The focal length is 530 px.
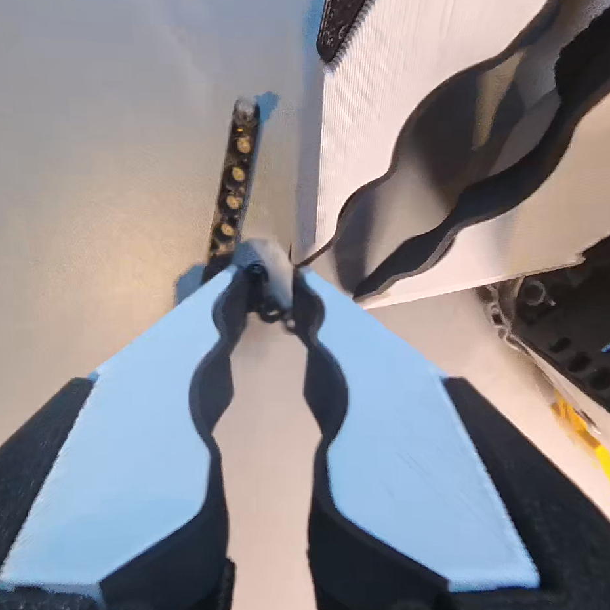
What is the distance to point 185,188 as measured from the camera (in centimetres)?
15.5

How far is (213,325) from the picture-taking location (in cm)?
10.9

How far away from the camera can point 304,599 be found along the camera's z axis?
7.44 inches

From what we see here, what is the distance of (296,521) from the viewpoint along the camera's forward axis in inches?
7.17

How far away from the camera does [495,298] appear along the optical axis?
6.29 inches

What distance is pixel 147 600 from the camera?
2.51 inches

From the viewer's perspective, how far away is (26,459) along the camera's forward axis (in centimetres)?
7.5

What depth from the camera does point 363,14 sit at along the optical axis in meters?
0.10

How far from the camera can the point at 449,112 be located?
0.16 m
